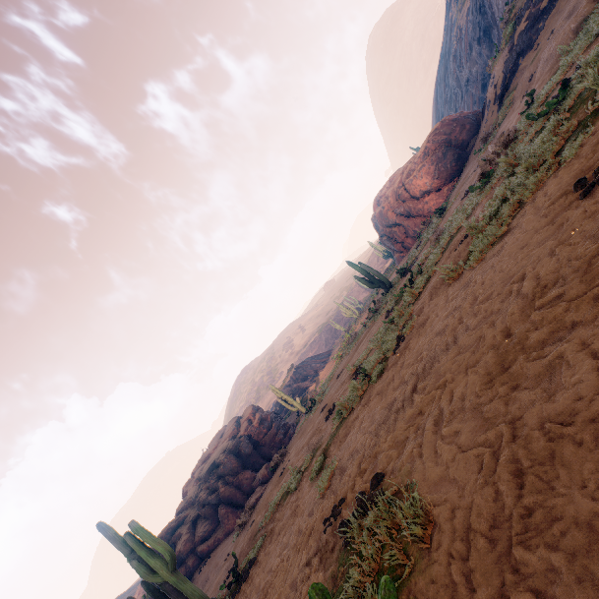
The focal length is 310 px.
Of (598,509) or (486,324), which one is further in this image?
(486,324)

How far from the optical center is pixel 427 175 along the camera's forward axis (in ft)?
71.9

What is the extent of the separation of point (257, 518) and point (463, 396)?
1131 cm

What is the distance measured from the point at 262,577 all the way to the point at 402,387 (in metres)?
4.60

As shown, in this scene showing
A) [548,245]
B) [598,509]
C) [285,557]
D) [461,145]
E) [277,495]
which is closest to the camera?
[598,509]

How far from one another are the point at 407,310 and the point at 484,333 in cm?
525

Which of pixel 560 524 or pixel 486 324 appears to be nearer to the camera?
pixel 560 524

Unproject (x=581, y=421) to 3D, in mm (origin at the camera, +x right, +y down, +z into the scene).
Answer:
(1471, 637, 1642)

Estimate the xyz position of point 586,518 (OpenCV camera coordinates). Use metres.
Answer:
(1.24, 0.95, 1.35)

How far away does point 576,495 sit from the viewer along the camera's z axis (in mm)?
1434

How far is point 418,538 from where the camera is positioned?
2.19 meters

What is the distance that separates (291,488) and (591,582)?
8.28m

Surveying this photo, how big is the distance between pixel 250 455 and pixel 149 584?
11.6m

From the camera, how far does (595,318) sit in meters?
2.03

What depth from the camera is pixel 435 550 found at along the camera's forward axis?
81.1 inches

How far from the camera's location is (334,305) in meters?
75.8

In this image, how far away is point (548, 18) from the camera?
14.7 m

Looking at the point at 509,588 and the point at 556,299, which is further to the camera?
the point at 556,299

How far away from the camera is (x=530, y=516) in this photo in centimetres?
159

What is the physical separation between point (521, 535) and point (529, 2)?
2385 cm

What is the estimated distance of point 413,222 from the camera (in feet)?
78.9

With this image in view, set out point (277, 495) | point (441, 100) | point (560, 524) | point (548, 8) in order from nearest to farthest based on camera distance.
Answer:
point (560, 524) → point (277, 495) → point (548, 8) → point (441, 100)

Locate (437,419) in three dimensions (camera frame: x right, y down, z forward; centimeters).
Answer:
(141, 123, 321)
